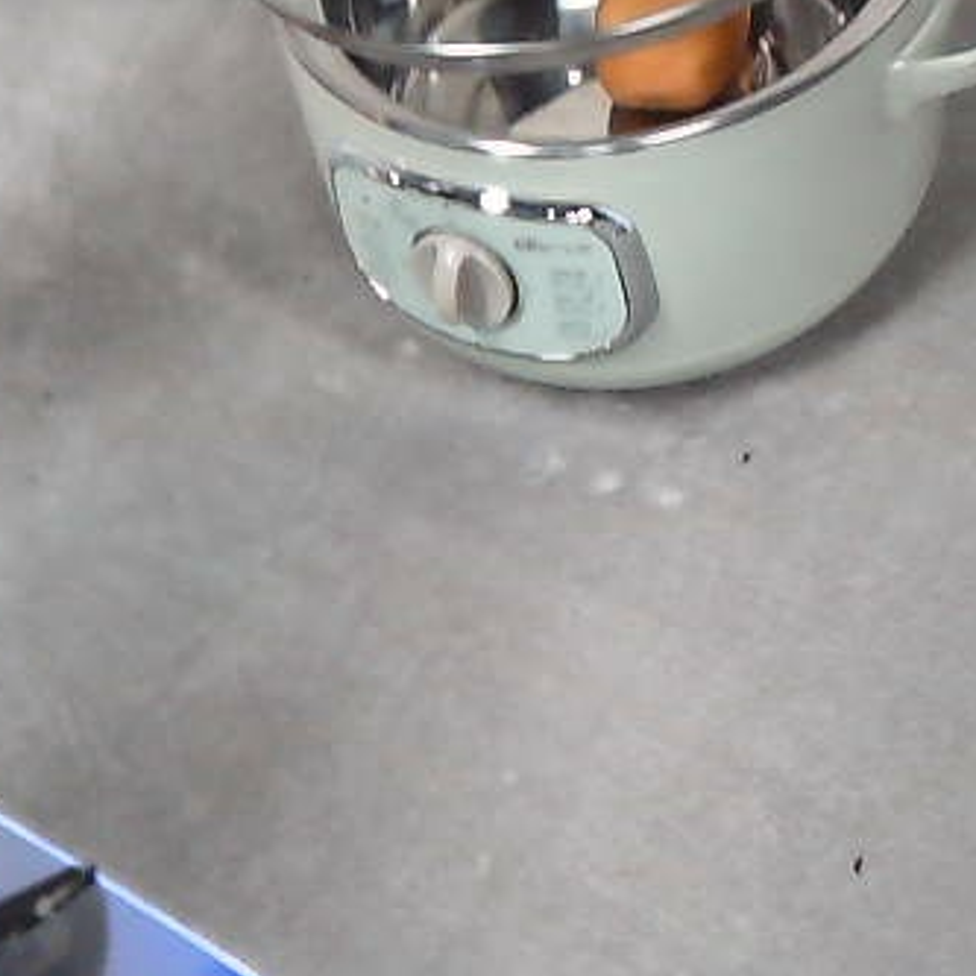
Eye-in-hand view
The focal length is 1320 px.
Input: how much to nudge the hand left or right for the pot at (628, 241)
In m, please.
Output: Around 0.014 m to the right.
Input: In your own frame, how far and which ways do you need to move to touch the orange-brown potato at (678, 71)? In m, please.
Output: Should be 0.034 m to the right, 0.093 m up and 0.413 m forward.
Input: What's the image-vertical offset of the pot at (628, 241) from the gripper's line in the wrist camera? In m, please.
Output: Approximately 0.040 m up.
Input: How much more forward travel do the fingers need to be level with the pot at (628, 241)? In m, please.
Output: Still 0.332 m.
